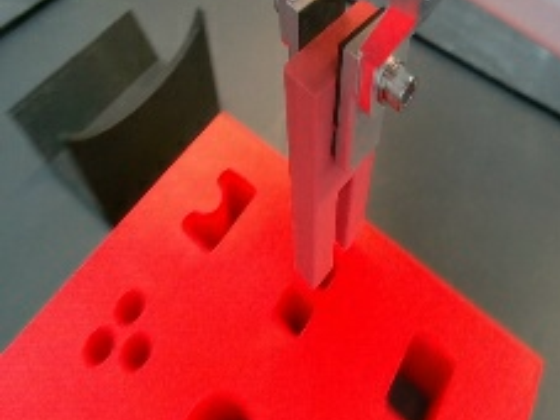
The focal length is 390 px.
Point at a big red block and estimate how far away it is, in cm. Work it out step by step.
Pixel: (191, 334)
Edges: (40, 316), (484, 316)
Size in the image = 484 - 40 = 444 px
Physical size ≈ 23.8 cm
Distance = focal length · physical size / size in the image = 390 · 23.8 / 444 = 20.9 cm
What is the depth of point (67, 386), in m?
0.188
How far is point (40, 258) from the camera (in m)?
0.274
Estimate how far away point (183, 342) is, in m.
0.199
